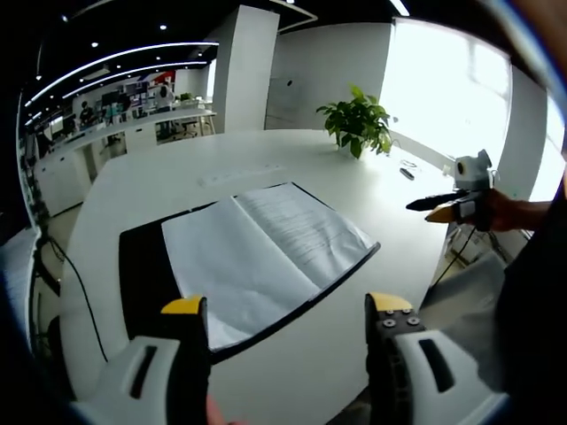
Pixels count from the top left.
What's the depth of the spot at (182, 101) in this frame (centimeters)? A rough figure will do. ~365 centimeters
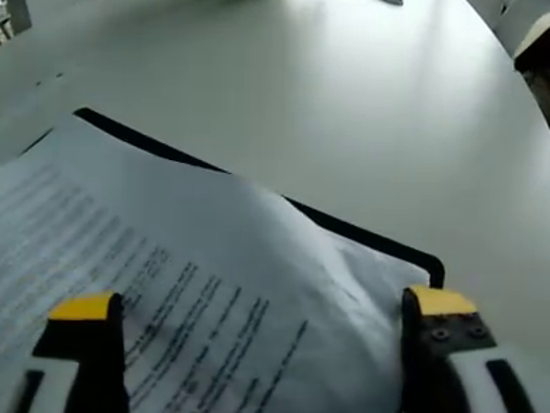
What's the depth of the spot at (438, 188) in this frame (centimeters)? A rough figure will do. ~18 centimeters
